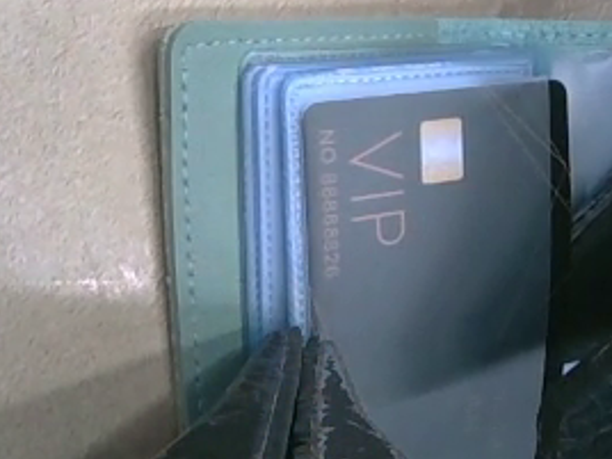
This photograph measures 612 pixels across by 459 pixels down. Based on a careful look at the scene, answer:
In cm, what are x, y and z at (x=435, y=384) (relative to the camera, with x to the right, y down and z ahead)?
(2.4, 2.8, 16.2)

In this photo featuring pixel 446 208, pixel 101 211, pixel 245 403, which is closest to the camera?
pixel 245 403

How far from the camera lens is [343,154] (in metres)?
0.144

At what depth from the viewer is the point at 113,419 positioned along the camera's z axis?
5.46 inches

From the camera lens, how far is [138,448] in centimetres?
14.2

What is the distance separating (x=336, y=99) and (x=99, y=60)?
0.121ft

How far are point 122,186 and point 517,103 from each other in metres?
0.071

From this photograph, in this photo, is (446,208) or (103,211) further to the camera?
(446,208)

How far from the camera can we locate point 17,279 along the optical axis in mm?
126

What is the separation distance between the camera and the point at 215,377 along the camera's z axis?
147mm

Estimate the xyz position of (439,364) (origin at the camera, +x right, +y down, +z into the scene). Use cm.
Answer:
(2.4, 2.5, 16.2)

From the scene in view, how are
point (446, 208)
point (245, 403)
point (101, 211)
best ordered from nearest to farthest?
point (245, 403)
point (101, 211)
point (446, 208)

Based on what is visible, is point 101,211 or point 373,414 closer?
point 101,211

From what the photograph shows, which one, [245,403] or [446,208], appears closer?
[245,403]

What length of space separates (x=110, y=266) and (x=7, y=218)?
1.8cm

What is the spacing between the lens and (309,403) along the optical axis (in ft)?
0.370

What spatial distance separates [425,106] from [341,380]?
51 mm

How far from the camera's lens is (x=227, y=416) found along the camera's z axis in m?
0.107

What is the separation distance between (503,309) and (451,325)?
0.039 feet

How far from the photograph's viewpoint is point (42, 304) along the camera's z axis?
12.9 centimetres

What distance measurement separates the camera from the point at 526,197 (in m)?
0.162

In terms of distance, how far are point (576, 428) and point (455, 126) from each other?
0.054 meters

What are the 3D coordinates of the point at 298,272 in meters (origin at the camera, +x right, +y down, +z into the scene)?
(-0.001, 0.007, 0.146)
